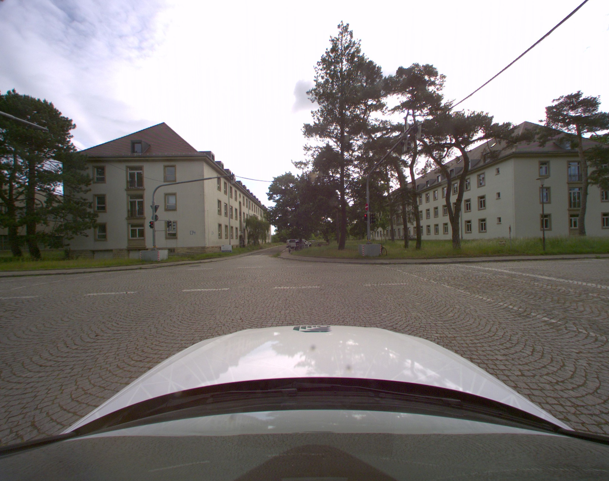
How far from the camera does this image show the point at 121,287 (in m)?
8.24

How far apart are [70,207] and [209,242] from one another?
1317 centimetres

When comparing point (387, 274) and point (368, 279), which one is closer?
point (368, 279)

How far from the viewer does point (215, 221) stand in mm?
31699

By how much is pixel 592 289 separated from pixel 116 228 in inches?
1492

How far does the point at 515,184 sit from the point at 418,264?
27.8 meters

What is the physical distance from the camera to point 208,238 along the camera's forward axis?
29.0m

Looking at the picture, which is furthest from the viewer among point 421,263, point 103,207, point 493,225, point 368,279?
point 493,225

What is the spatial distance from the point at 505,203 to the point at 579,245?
1665cm

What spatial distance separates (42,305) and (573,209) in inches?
1915

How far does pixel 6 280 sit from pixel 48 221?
1367 centimetres

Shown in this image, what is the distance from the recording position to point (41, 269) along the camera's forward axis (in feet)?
49.3

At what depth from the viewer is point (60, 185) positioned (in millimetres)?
24756

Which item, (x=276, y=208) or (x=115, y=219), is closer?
(x=115, y=219)

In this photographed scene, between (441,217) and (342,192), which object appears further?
(441,217)

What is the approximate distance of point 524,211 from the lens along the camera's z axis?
2980 cm

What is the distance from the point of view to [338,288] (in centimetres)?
716

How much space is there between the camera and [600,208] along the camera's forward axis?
30233 millimetres

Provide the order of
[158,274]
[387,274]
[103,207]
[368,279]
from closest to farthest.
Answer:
[368,279]
[387,274]
[158,274]
[103,207]

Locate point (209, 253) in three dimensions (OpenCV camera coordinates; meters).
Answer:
(-12.74, 1.78, 29.18)

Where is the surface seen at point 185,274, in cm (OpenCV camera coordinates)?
(-594, 170, 1097)

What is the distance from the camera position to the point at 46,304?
20.1 feet

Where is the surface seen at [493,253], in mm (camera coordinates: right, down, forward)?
(13156, 1002, 16273)
